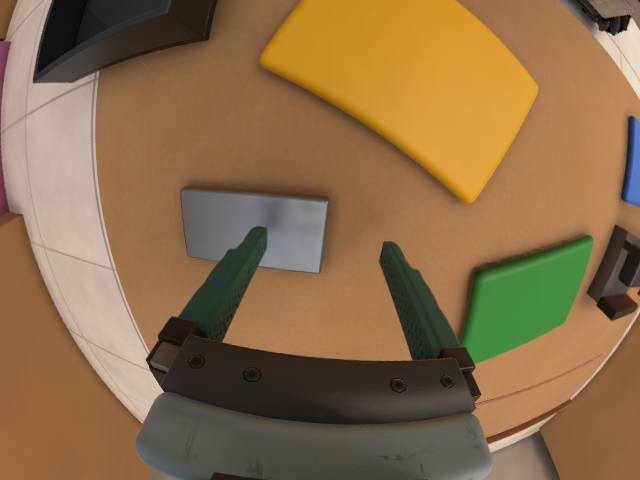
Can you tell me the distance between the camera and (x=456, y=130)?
0.15 meters

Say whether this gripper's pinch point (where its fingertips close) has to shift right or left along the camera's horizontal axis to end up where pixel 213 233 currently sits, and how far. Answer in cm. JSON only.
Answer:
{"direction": "left", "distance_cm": 9.6}

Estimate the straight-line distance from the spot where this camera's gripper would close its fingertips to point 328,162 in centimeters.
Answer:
6.6

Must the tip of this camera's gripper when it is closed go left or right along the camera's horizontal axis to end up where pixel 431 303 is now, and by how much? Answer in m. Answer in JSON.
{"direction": "right", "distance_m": 0.049}

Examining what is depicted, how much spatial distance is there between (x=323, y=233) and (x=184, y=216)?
124mm

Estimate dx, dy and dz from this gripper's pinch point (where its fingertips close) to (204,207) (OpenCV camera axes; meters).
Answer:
(-0.100, -0.031, 0.018)

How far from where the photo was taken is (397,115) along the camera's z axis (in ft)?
0.49

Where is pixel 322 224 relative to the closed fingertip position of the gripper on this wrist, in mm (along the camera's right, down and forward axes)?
(-1, -16, 22)

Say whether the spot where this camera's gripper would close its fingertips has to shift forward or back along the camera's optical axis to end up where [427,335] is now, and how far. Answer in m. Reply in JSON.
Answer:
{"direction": "back", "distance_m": 0.085}

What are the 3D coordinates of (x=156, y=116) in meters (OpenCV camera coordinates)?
(-0.149, -0.113, 0.164)

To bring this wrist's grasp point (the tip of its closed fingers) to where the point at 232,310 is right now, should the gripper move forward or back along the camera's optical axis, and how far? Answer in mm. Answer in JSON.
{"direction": "back", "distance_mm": 67}

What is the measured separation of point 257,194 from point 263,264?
0.204 ft

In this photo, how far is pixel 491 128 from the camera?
146 mm

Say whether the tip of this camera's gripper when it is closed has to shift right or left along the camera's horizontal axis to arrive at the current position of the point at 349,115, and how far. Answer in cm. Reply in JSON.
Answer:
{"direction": "right", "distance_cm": 1.9}

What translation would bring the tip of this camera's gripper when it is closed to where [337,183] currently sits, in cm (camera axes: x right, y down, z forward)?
(1.1, -4.9, 2.2)

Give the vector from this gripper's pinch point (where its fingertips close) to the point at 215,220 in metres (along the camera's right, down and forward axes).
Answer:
(-0.092, -0.020, 0.022)

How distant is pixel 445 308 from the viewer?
0.794 ft

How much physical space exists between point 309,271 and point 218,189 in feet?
0.34

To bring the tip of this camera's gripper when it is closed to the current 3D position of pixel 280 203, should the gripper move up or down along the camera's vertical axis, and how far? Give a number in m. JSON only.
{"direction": "up", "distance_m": 0.032}

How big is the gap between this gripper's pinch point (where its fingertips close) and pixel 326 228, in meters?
0.03
